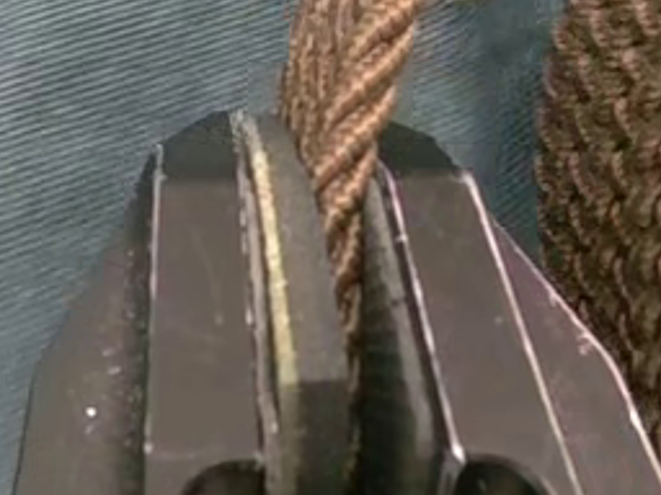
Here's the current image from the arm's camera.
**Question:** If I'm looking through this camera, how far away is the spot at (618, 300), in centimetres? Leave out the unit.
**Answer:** 10.0

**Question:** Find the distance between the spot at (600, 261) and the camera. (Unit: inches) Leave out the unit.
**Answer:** 4.0

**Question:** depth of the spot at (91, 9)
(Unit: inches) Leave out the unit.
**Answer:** 5.2

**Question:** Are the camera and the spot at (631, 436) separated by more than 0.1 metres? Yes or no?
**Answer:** no

